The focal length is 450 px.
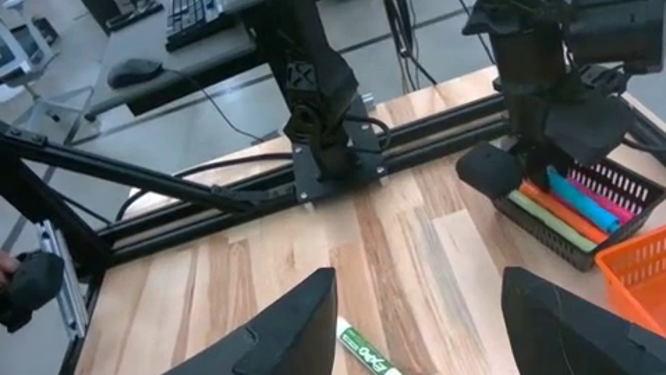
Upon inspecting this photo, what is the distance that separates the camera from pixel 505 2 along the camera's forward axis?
0.331 metres

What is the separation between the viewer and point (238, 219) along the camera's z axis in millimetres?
636

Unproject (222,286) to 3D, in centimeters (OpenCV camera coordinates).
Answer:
(-13.4, 12.1, 56.5)

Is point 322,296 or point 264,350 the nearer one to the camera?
point 264,350

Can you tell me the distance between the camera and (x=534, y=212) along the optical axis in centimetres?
46.9

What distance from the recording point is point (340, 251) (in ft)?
1.784

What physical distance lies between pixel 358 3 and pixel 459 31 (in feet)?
3.183

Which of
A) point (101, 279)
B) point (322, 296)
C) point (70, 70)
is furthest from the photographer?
point (70, 70)

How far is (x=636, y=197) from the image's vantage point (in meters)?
0.422

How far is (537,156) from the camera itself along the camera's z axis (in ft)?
1.388

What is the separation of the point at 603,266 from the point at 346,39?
9.048 feet

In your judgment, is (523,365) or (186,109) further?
(186,109)

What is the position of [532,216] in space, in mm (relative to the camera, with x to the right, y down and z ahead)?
(208, 30, 451)

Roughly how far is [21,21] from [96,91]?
2.861 meters

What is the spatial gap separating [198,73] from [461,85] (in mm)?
527

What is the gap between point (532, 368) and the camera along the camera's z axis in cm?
8.5

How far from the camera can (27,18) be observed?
123.53 inches

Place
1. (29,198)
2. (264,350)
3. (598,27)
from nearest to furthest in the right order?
(264,350)
(598,27)
(29,198)

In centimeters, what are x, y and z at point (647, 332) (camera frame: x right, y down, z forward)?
(4.9, 2.3, 6.6)

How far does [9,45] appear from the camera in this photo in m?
2.874

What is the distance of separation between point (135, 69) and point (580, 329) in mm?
1009

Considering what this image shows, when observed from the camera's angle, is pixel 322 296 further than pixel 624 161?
No

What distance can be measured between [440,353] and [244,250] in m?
0.295
